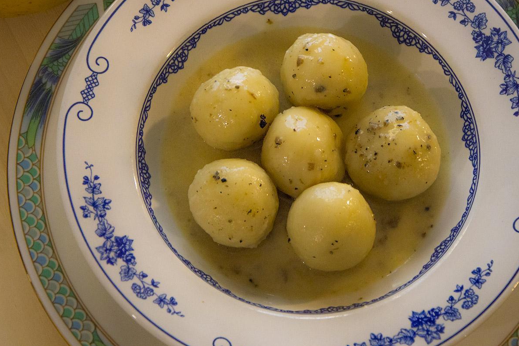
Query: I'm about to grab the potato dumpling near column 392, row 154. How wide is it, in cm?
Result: ~4.5 cm
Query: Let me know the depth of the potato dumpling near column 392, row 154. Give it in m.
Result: ~0.336 m
